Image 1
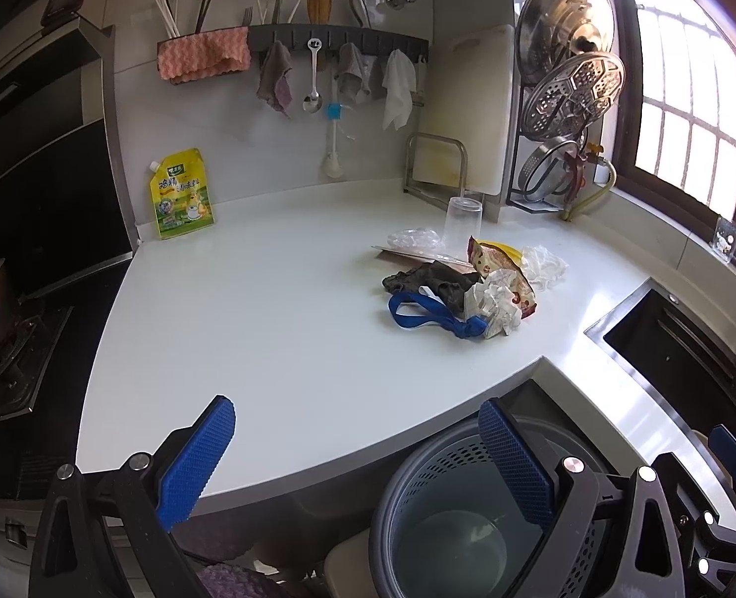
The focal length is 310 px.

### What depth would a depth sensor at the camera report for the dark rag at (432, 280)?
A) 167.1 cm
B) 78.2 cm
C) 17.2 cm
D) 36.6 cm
D) 36.6 cm

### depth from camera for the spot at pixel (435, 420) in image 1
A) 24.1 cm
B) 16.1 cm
A) 24.1 cm

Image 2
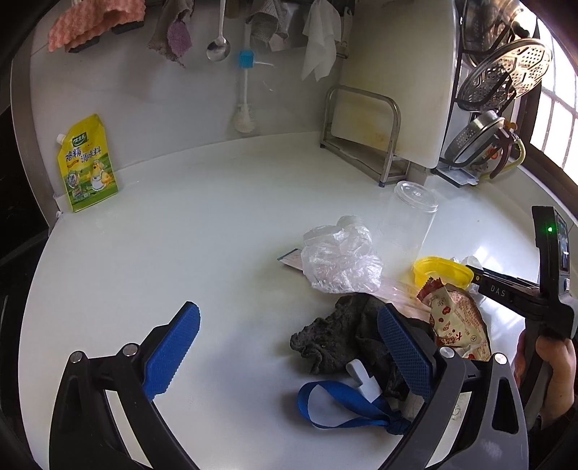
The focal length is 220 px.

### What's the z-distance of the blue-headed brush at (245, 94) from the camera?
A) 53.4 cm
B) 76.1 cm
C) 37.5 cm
C) 37.5 cm

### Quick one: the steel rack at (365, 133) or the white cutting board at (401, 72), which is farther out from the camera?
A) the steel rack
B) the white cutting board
A) the steel rack

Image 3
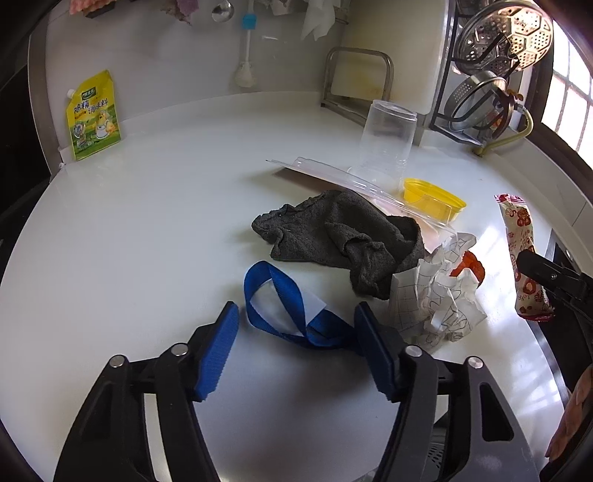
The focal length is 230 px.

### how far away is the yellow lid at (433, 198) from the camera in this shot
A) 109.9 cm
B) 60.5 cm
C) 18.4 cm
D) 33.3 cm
C) 18.4 cm

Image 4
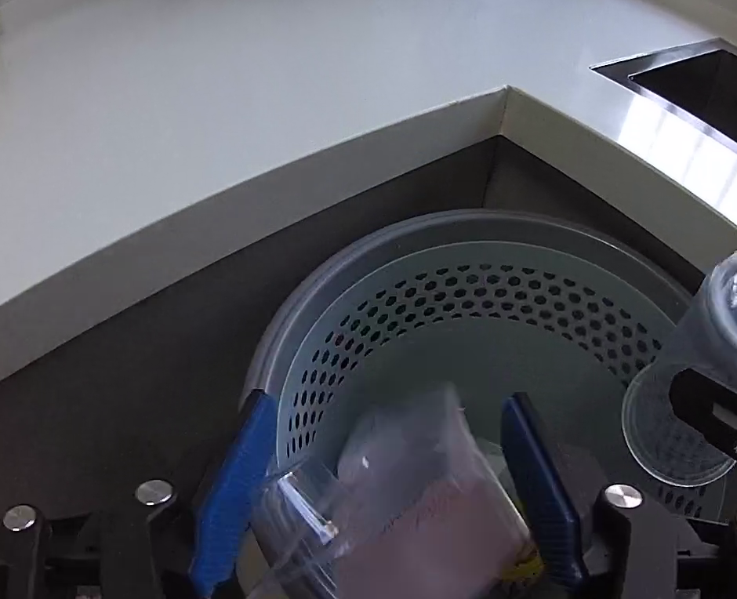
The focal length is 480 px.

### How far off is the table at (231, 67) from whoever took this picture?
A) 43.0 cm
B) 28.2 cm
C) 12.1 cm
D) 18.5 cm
B) 28.2 cm

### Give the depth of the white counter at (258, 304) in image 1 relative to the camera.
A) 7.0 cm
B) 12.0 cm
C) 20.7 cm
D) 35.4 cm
D) 35.4 cm

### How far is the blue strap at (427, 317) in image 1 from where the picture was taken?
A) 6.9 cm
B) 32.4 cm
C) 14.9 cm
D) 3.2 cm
B) 32.4 cm

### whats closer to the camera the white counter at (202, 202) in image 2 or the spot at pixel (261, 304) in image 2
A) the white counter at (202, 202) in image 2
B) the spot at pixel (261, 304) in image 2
B) the spot at pixel (261, 304) in image 2

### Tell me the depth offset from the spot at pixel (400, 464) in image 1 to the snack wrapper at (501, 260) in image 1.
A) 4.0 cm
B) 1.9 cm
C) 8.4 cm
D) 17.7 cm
C) 8.4 cm

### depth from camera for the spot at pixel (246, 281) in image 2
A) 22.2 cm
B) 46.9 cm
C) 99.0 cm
A) 22.2 cm

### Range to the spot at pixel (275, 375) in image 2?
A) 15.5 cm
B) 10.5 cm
A) 15.5 cm

